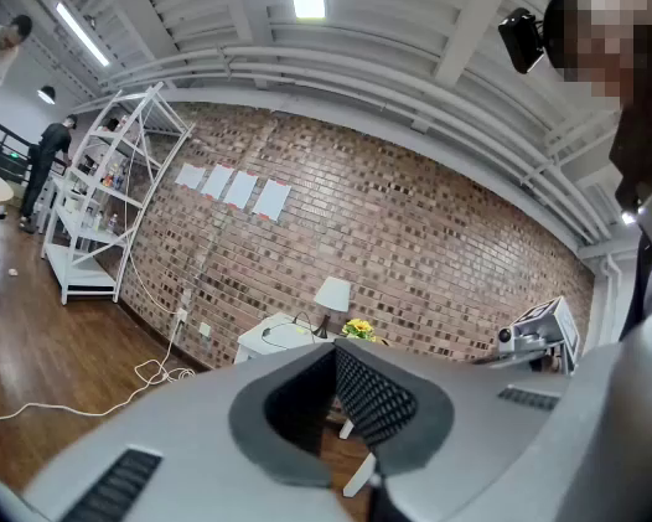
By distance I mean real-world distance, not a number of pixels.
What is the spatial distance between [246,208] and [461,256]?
172.2 centimetres

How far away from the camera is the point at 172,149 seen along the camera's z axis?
4.428 feet

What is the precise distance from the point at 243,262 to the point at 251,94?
1751 millimetres

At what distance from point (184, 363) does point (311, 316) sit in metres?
1.11

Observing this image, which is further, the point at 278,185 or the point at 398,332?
the point at 278,185

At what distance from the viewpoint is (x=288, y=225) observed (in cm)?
132.1

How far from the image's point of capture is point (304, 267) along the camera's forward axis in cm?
129.0

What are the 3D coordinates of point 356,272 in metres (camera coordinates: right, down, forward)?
(0.211, 0.078, 1.282)

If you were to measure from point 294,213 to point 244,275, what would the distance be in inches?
22.73

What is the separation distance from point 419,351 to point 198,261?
178.9cm

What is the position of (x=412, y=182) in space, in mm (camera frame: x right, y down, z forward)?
(691, -622, 1342)

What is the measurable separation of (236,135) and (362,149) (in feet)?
3.79

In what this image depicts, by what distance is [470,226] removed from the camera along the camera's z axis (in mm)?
1300

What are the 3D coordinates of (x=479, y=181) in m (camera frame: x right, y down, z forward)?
(1.409, -0.713, 1.334)

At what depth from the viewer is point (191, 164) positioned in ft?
4.56

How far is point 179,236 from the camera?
1.32 m

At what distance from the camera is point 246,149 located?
1.39 meters

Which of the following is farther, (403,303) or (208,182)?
(208,182)

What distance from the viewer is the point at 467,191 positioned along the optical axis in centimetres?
133.2

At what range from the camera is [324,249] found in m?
1.30
